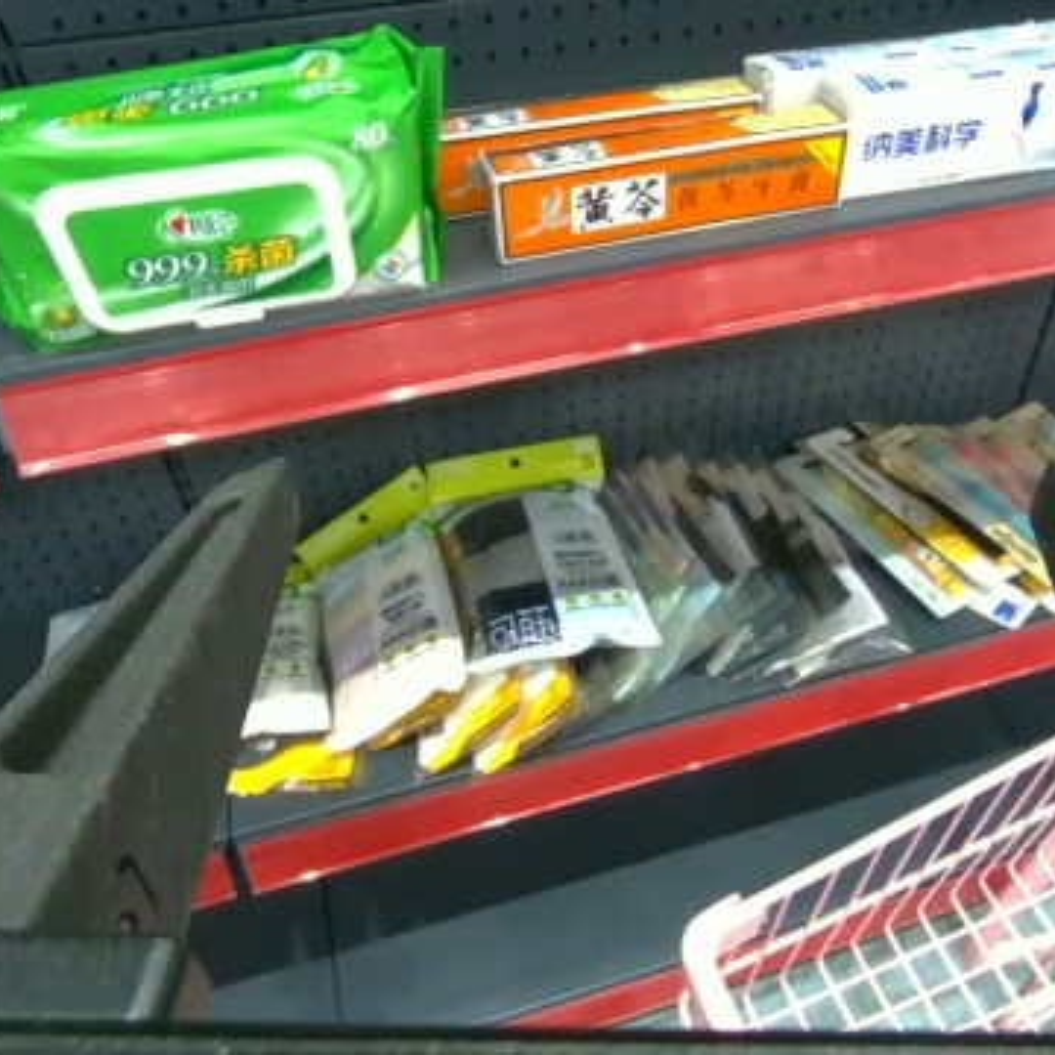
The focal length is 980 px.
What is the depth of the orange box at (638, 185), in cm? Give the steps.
True span ≈ 17.6 cm
Edges: (497, 208), (842, 153)
Apparent span = √((842 − 497)² + (208 − 153)²) = 349 px
Depth = focal length × true span / apparent span = 980 × 17.6 / 349 = 49.4 cm
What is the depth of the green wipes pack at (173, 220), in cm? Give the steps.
True span ≈ 10.2 cm
Edges: (150, 70), (190, 325)
Apparent span = √((190 − 150)² + (325 − 70)²) = 258 px
Depth = focal length × true span / apparent span = 980 × 10.2 / 258 = 38.7 cm
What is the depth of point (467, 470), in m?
0.847
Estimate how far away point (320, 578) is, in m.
0.827
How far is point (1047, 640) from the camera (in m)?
0.801
